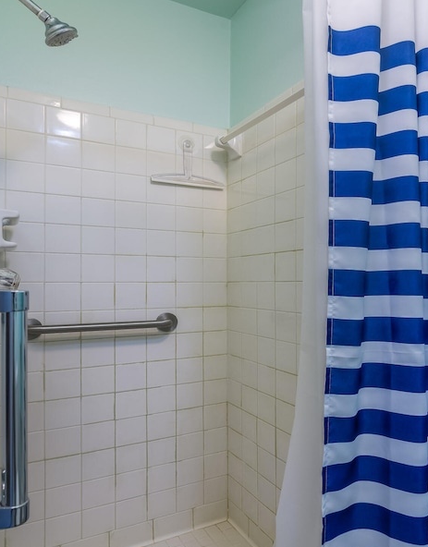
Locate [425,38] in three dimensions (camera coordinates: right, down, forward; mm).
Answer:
(442, -491, 744)

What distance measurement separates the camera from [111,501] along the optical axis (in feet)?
4.62

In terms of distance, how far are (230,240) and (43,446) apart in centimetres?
105

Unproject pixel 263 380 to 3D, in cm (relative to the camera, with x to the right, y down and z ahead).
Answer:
(19, 41, 139)

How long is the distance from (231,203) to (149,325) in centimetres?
64

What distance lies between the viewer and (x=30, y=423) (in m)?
1.33

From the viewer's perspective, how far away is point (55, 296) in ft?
4.43

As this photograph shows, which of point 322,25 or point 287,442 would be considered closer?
point 322,25

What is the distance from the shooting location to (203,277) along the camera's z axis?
159 centimetres

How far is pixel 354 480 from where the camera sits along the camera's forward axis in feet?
2.44

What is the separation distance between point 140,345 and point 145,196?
0.60 meters

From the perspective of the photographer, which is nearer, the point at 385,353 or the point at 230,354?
the point at 385,353

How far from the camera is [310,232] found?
78 cm

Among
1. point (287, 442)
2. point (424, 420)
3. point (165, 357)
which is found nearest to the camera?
point (424, 420)

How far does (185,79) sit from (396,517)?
5.41 feet

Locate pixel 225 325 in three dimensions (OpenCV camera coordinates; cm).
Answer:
(5, 23, 163)

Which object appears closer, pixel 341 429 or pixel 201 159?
pixel 341 429

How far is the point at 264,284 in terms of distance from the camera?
54.9 inches

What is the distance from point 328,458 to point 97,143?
4.26 feet

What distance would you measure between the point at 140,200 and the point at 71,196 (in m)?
0.25

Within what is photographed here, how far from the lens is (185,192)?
1.56 metres

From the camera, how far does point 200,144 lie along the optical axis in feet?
5.23

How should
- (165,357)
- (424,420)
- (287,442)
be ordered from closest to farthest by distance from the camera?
(424,420) < (287,442) < (165,357)
